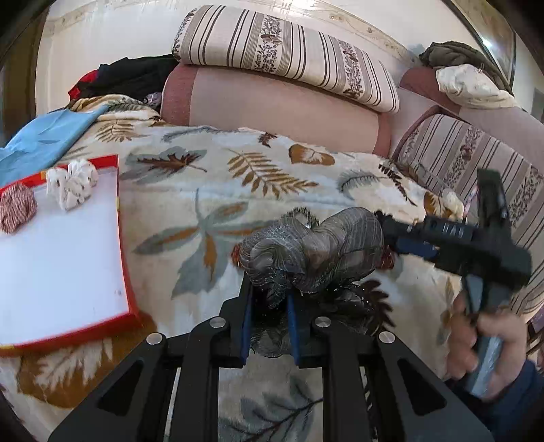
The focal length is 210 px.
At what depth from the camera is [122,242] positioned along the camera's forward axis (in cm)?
16.7

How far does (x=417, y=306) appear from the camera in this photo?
211 mm

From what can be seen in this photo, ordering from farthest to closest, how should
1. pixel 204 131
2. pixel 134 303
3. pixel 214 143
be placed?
pixel 204 131, pixel 214 143, pixel 134 303

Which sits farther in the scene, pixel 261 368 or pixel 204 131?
pixel 204 131

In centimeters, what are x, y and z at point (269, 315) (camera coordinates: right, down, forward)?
(-0.1, 4.9, 11.1)

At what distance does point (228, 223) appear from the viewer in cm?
24.6

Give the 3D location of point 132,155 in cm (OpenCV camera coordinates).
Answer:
(-25.0, -13.0, 30.2)

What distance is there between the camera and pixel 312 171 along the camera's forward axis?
0.41 metres

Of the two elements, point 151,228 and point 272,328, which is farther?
point 151,228

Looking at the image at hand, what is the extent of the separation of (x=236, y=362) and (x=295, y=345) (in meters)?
0.02

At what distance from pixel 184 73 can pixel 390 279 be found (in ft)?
2.27

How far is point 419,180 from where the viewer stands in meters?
0.57

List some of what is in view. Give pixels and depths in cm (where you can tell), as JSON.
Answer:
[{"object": "blanket", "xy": [211, 176], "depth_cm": 30.7}, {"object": "red tray", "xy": [68, 260]}, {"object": "grey scrunchie", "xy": [312, 251], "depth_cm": 9.8}]

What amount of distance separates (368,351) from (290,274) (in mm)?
51

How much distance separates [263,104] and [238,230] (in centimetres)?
44.9

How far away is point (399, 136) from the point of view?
654 mm

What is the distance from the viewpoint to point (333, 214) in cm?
32.3

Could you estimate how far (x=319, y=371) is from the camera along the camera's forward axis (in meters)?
0.14
